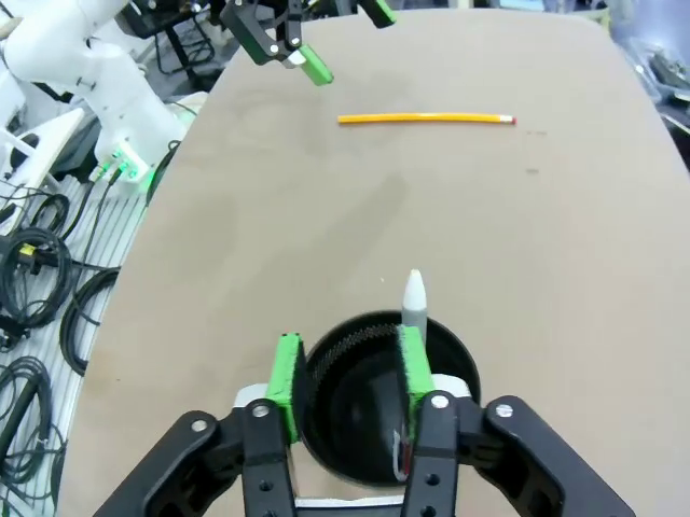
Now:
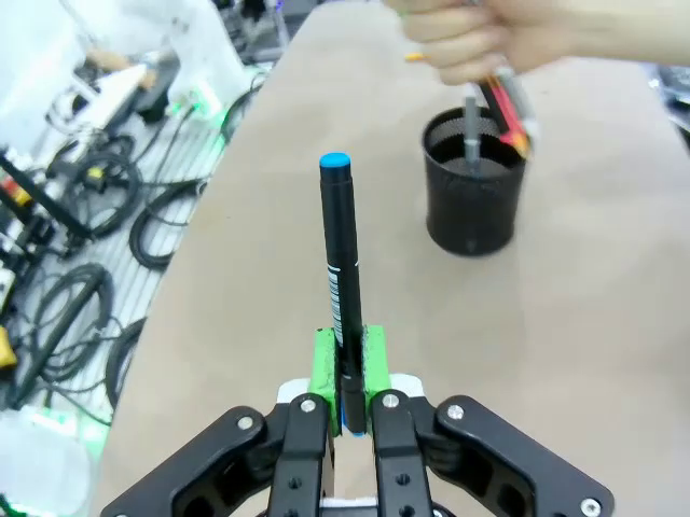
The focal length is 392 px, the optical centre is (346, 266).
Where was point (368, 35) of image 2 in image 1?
[300, 79]
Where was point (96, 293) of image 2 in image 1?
[36, 395]
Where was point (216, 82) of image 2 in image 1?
[138, 141]
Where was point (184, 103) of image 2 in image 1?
[110, 165]
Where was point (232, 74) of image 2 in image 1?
[158, 127]
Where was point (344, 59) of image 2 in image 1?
[265, 122]
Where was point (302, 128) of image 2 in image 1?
[201, 244]
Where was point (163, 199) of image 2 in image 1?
[89, 289]
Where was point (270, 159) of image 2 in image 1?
[162, 294]
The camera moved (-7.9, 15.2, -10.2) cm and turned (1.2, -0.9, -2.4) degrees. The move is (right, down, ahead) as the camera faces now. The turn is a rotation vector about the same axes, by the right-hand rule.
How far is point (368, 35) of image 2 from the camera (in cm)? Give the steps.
In image 1: (300, 79)
Lens distortion: too large to triangulate
Depth by eye: about 58.0 cm
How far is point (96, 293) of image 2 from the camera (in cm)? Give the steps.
In image 1: (36, 395)
Lens distortion: too large to triangulate
Depth by eye: about 57.4 cm
